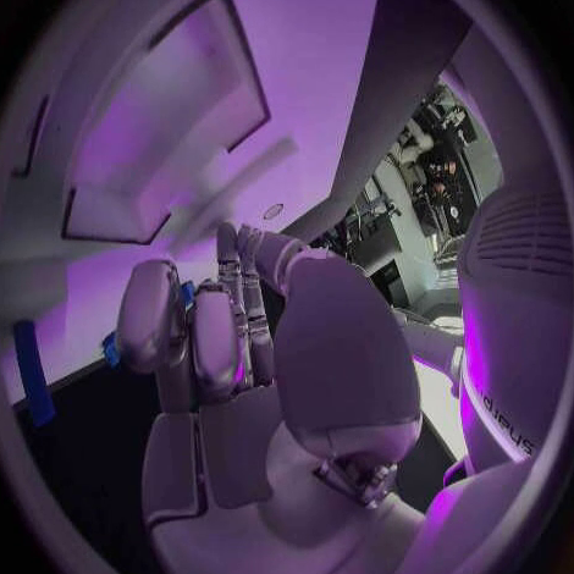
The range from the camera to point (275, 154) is 88 mm.
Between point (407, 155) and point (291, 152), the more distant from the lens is point (407, 155).
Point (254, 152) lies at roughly 76 mm from the camera.
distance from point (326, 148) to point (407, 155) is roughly 2576 mm
